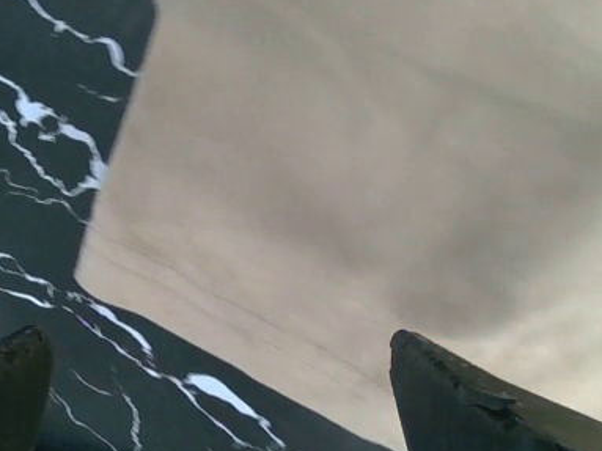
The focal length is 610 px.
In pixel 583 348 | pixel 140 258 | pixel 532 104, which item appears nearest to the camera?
pixel 532 104

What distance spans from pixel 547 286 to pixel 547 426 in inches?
2.75

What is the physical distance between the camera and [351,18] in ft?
0.452

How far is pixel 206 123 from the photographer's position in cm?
16.1

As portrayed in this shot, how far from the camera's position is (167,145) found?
0.548 feet

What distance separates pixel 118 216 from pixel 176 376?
6.2 cm

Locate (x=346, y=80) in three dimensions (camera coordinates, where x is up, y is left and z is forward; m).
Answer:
(0.033, -0.010, 0.145)

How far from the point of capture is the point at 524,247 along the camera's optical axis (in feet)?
0.496

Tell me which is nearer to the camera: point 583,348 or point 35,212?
point 583,348

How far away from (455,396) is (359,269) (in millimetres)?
61

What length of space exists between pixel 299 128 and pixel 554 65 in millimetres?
56

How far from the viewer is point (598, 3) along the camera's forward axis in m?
0.122

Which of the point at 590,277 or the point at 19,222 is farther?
the point at 19,222

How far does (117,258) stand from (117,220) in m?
0.014

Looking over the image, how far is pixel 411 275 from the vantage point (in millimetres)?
163

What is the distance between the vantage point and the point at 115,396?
22.4 centimetres

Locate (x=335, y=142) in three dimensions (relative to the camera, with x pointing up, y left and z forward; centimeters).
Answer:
(2.0, -0.8, 15.3)

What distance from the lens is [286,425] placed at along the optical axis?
20.3 centimetres

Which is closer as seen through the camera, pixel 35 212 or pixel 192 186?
pixel 192 186

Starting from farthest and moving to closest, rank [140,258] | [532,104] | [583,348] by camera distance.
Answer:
[140,258] > [583,348] > [532,104]

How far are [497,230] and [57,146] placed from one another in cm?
12.4

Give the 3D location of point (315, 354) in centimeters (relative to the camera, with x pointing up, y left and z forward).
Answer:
(-3.9, -0.4, 18.4)

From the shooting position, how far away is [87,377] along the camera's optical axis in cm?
22.3
